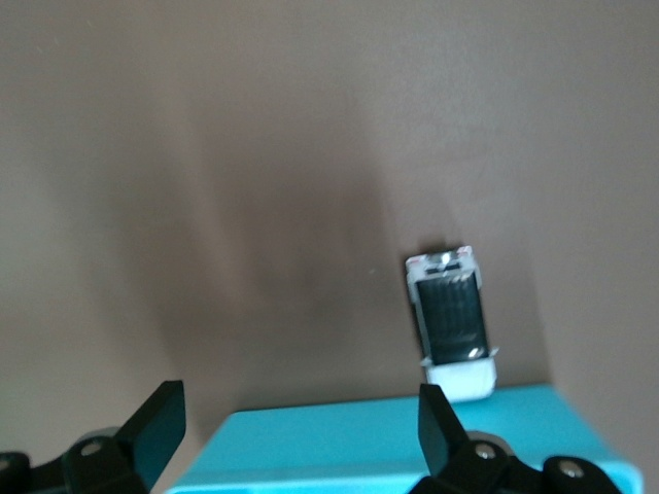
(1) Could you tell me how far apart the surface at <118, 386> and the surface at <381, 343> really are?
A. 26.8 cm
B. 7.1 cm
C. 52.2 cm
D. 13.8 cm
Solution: A
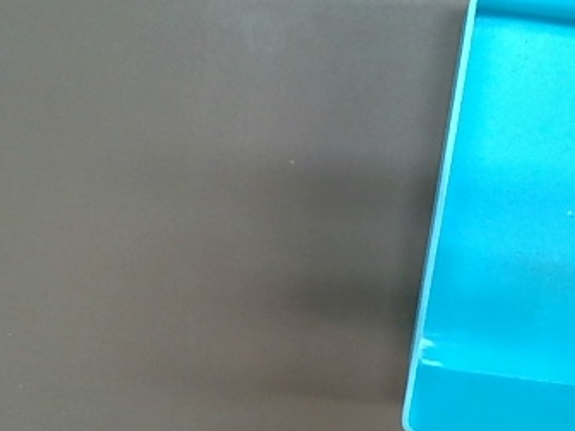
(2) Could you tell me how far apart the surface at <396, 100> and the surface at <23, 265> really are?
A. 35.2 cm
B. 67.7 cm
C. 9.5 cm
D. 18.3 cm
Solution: A
